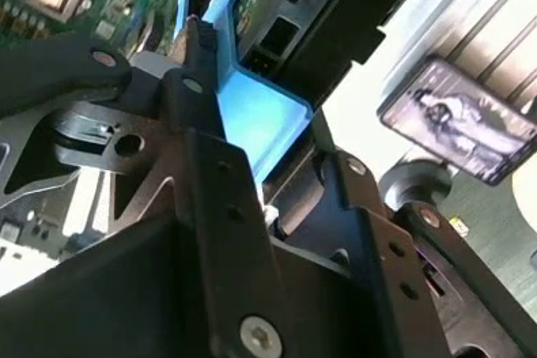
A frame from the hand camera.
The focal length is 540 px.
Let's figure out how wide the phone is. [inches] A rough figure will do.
Approx. 3 in
